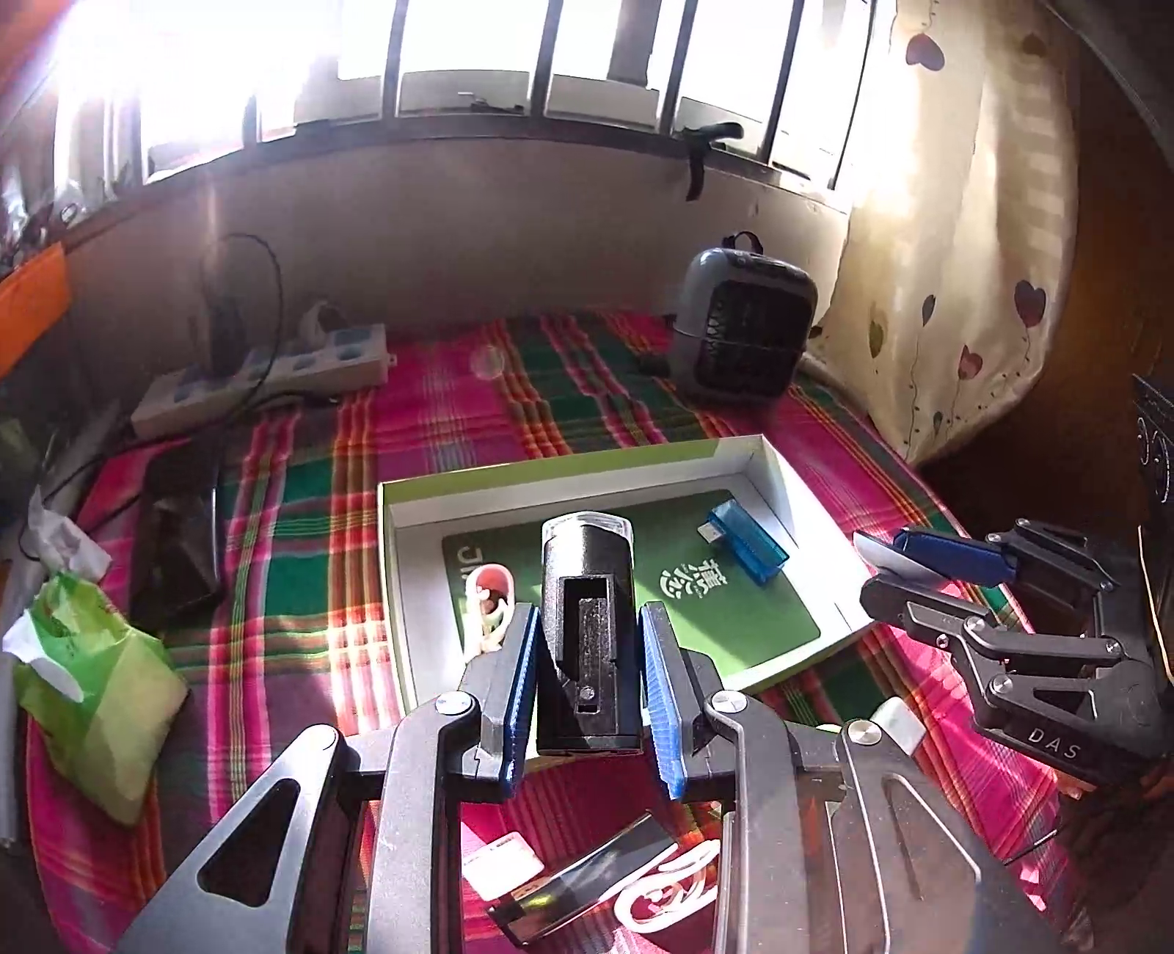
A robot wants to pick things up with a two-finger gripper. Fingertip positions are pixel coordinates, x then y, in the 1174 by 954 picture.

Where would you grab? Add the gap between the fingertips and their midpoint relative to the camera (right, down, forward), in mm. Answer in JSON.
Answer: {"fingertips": [[685, 509], [792, 597]], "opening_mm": 85, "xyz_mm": [89, 31, 253]}

